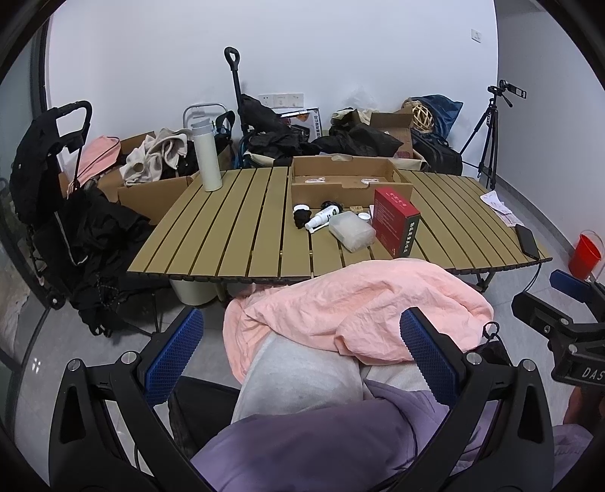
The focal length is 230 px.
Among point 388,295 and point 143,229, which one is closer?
point 388,295

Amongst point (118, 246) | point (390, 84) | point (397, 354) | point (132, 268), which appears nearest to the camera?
point (397, 354)

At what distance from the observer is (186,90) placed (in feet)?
3.417

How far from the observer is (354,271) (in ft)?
0.995

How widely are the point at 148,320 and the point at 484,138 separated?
7.227ft

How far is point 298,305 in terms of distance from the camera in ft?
1.038

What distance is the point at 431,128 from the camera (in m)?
1.038

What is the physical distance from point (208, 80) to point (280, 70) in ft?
1.365

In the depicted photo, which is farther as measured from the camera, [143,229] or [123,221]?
[143,229]

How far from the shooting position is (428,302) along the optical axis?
255mm

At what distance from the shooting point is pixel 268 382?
0.255 m

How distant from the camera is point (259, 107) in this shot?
0.973 m

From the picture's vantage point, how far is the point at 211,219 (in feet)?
1.819

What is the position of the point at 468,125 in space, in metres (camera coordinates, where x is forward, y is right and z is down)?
(1.092, 1.109, -0.758)

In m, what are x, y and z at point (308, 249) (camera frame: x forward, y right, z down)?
(0.459, 0.017, 0.017)

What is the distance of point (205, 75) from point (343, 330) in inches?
55.64

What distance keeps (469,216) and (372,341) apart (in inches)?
21.62

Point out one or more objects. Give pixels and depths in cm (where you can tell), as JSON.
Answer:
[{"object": "white bottle", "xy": [321, 219], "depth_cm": 50.3}, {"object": "black phone", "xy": [526, 240]}, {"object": "tripod", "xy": [491, 138]}, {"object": "frosted plastic container", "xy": [351, 231], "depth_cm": 44.1}, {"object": "slatted wooden table", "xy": [242, 235], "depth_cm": 49.9}, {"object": "black stroller", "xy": [49, 181]}]
